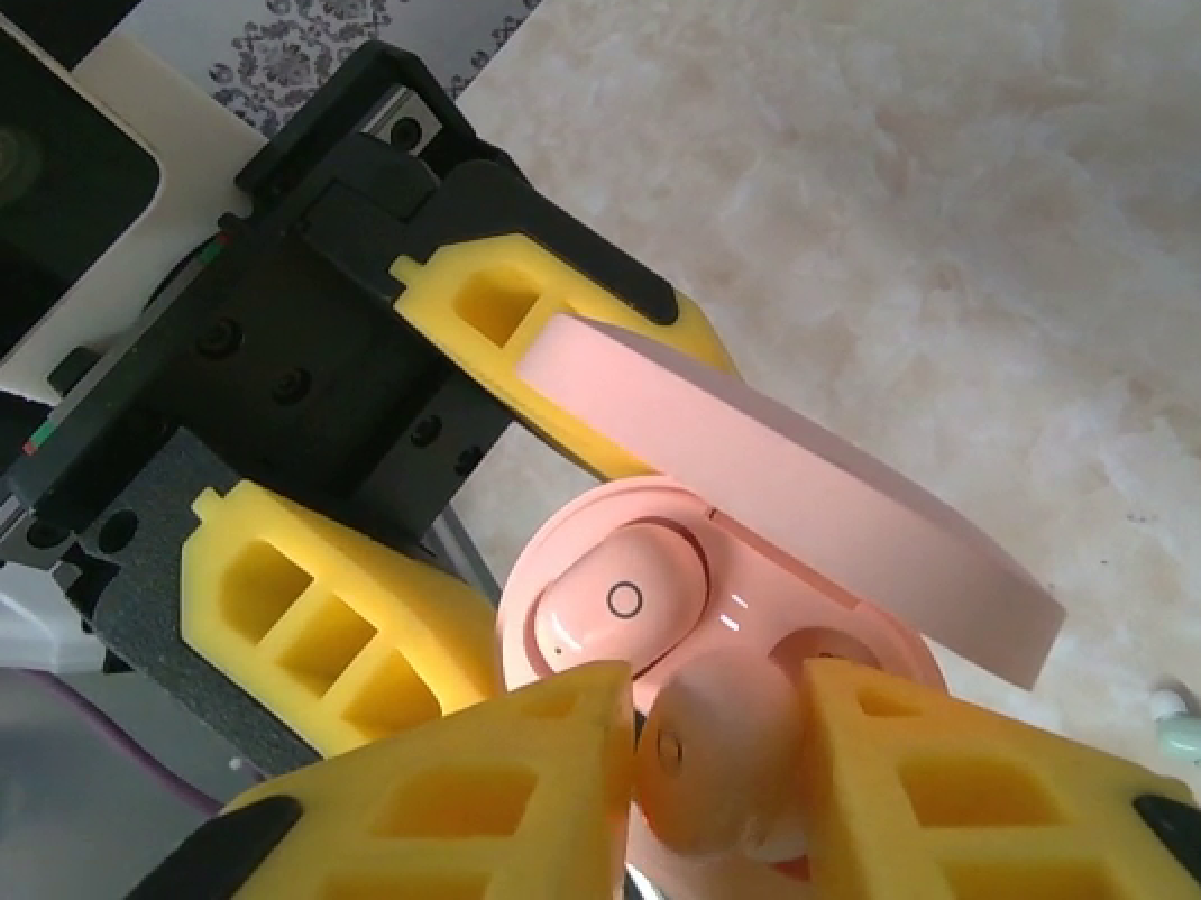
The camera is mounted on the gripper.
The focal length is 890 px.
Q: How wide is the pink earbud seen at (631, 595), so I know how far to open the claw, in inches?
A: 0.6 inches
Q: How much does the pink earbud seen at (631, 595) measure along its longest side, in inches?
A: 0.9 inches
